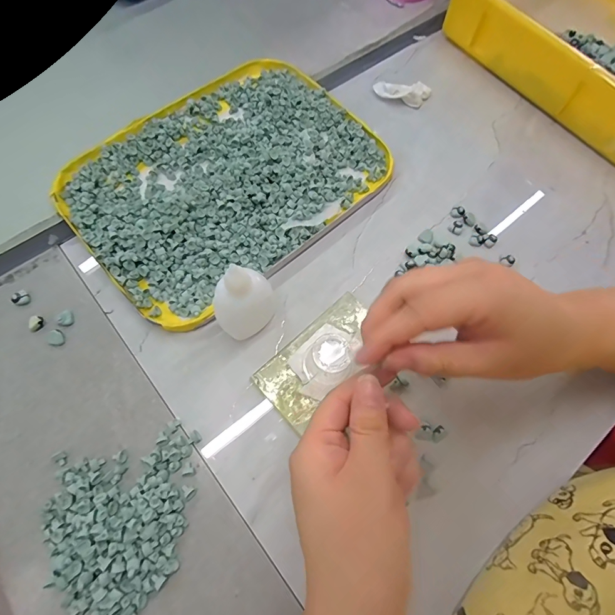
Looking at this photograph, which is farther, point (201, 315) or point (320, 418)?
point (201, 315)

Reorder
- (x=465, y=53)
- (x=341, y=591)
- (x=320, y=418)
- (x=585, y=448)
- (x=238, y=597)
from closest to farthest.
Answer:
(x=341, y=591) → (x=320, y=418) → (x=238, y=597) → (x=585, y=448) → (x=465, y=53)

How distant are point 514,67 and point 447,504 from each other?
43.1cm

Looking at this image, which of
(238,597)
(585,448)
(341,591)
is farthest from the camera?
(585,448)

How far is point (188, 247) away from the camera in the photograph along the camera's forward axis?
12.13 inches

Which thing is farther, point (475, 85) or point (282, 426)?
point (475, 85)

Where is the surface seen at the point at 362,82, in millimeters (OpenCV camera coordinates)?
(61, -247, 404)

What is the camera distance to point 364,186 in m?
0.346

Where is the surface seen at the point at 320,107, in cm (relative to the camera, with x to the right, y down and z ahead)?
(1.3, -20.4, 37.3)

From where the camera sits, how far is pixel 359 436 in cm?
19.2

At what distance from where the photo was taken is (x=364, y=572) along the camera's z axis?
15.9 cm

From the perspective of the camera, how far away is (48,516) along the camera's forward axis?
0.239 meters

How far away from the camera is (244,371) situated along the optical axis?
283 millimetres

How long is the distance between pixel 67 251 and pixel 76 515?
207 millimetres

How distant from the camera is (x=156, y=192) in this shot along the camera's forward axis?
33.4cm

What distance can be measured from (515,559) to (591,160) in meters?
0.379

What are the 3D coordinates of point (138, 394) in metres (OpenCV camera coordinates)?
(-0.126, 0.065, 0.274)

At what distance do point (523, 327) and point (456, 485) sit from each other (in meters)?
0.158

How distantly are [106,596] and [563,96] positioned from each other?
0.558 m

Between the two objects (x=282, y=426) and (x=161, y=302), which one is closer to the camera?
(x=282, y=426)

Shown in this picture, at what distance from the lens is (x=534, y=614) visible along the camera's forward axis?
0.201 m

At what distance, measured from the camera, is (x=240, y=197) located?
323 mm

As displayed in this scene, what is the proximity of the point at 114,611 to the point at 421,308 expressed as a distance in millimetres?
254
